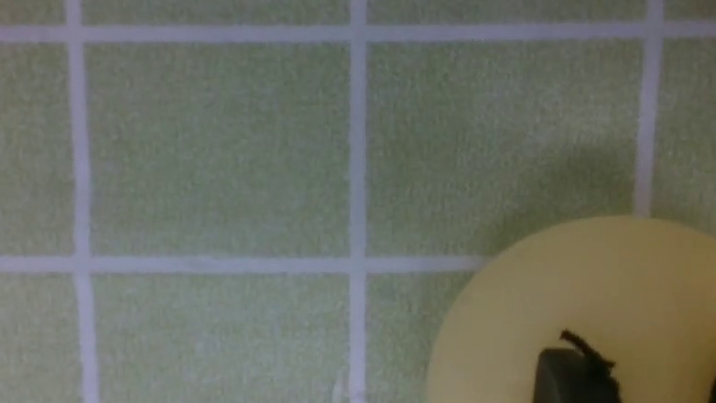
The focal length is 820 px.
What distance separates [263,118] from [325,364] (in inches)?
1.81

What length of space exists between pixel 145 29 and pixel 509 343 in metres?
0.080

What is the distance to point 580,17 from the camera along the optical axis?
14.1 cm

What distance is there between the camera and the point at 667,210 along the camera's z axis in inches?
5.75

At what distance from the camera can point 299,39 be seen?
14.2 centimetres

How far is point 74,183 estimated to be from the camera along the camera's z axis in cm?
14.6

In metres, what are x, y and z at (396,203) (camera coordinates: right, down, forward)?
(0.007, 0.000, 0.146)

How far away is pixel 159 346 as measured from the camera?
15.1cm

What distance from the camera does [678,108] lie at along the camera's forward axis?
0.143 meters

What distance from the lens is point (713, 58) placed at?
0.142 metres

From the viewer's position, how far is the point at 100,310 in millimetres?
150

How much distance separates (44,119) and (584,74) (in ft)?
0.309

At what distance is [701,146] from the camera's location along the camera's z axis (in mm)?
144

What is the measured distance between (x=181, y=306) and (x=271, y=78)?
0.146ft

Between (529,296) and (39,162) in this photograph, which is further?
(39,162)

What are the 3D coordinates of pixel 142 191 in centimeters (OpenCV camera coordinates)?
(-3.9, -0.2, 14.7)

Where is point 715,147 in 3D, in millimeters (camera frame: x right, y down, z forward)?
(61, -9, 144)

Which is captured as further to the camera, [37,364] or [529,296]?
[37,364]

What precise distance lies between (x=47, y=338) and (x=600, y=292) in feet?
0.321

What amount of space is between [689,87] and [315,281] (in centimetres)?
7.2
